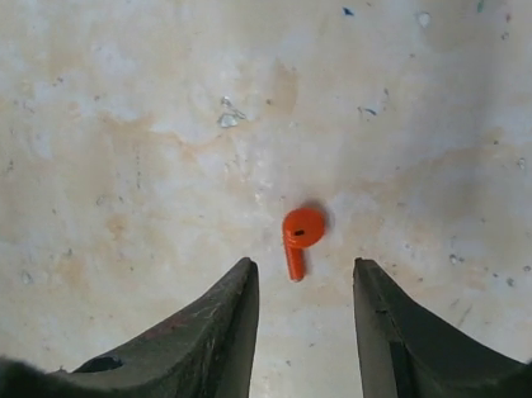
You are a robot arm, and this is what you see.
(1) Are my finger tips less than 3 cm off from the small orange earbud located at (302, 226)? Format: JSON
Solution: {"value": false}
